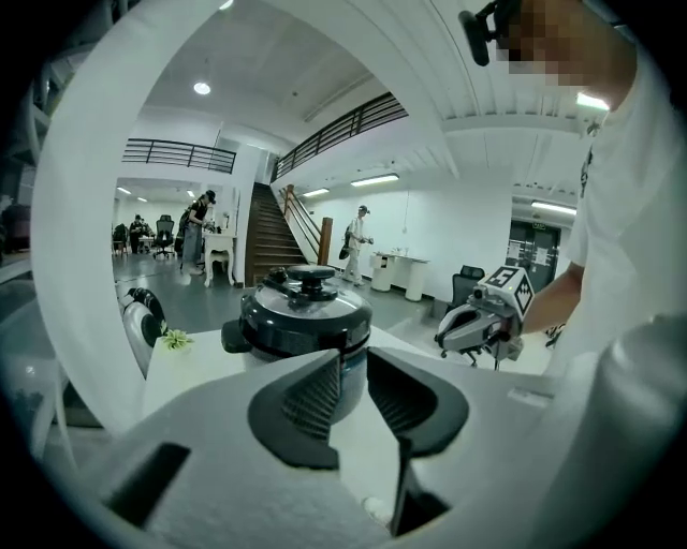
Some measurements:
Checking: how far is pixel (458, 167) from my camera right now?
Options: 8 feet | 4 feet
8 feet
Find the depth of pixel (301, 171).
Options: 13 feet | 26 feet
13 feet
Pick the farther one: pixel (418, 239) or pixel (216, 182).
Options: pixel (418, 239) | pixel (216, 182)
pixel (216, 182)
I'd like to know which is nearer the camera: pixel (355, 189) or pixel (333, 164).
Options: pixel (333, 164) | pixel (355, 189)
pixel (333, 164)
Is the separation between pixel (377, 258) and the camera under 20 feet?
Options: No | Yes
Yes
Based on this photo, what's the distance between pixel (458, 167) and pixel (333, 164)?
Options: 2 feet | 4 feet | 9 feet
9 feet
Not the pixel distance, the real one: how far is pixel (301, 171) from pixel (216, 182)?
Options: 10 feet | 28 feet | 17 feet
10 feet
